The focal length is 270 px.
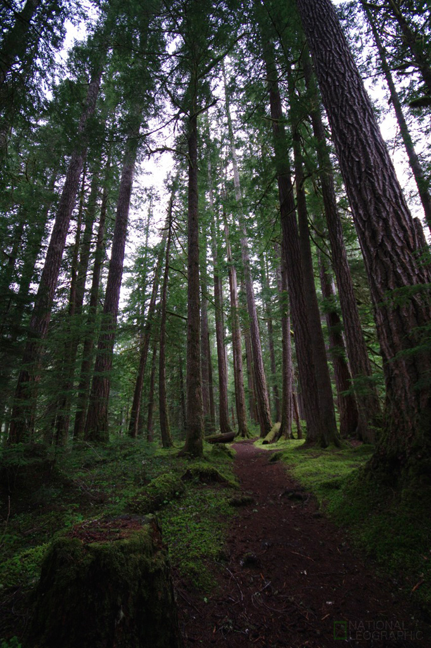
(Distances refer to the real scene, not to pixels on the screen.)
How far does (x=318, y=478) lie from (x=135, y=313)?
9971 millimetres

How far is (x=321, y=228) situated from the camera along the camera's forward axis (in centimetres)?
970

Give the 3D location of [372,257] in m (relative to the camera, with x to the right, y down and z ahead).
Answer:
(2.07, -0.88, 3.53)

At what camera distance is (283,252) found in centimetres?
942

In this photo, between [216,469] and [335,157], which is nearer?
[216,469]

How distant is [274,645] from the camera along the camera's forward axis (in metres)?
1.87

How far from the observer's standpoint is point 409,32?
26.0 ft

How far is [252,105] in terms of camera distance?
29.6ft

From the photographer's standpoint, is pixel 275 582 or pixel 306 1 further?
pixel 306 1

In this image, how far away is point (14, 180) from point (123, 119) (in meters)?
4.51

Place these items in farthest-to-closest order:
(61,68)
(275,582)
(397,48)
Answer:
(397,48), (61,68), (275,582)

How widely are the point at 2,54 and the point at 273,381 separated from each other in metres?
20.3

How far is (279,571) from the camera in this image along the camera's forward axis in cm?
269

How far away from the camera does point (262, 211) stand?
8562 mm

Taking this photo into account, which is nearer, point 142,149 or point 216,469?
point 216,469

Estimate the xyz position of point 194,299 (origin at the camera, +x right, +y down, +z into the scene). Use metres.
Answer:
(-0.65, -0.78, 8.30)

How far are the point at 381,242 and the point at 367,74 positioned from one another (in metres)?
11.1

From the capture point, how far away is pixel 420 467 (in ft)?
9.15

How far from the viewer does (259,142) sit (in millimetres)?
9969

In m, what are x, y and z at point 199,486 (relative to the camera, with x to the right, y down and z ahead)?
(-0.30, 3.08, 5.07)

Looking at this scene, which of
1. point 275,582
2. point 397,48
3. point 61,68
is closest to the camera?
point 275,582

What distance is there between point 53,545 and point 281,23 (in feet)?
34.8

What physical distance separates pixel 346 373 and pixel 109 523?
8543mm
